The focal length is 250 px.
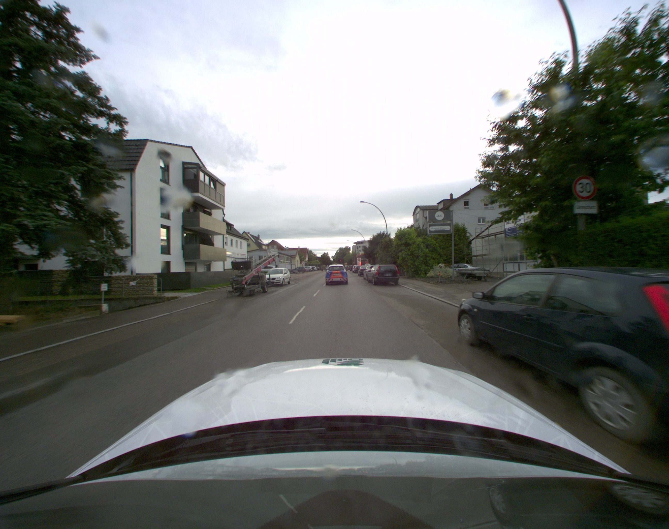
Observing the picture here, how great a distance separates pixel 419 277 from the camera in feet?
71.1

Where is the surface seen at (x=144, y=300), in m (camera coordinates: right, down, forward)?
(-9.51, 1.79, 12.22)

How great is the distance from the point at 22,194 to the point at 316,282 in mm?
17553

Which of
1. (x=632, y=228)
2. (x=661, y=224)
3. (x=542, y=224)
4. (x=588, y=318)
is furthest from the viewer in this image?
(x=542, y=224)

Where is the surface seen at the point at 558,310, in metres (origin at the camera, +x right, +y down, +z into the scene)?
(2.44, 0.52, 2.79)

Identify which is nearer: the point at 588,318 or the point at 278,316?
the point at 588,318

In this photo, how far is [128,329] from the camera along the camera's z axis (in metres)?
6.89

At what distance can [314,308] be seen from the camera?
8569 mm

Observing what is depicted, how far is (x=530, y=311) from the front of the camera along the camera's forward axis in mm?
3113

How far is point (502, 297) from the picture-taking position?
12.6 ft

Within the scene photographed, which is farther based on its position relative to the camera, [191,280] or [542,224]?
[191,280]

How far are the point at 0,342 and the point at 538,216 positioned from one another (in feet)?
46.9

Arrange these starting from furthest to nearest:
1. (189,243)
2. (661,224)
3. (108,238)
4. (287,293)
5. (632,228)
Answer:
(189,243) → (287,293) → (108,238) → (632,228) → (661,224)

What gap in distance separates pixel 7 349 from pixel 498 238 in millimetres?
31701

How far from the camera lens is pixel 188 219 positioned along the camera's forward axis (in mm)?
21792

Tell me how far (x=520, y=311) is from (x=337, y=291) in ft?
35.6

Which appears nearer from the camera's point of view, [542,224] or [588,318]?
[588,318]

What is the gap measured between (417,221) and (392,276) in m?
35.1

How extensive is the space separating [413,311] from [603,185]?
5299 millimetres

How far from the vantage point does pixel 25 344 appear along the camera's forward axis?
567 cm

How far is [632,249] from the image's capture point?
197 inches

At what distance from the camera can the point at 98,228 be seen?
32.2 ft

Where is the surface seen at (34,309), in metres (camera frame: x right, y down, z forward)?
(-10.07, 1.53, 8.26)
